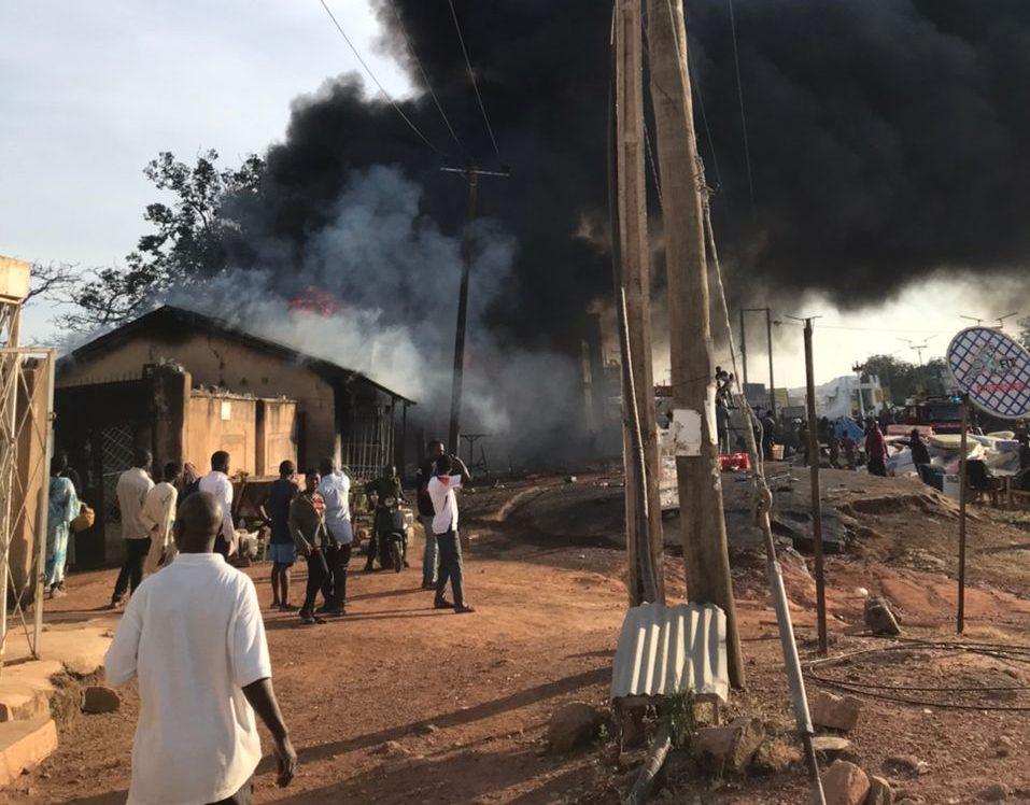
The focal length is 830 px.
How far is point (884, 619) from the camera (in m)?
6.531
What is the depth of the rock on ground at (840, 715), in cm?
405.9
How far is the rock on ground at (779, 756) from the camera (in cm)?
373.4
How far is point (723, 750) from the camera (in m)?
3.714
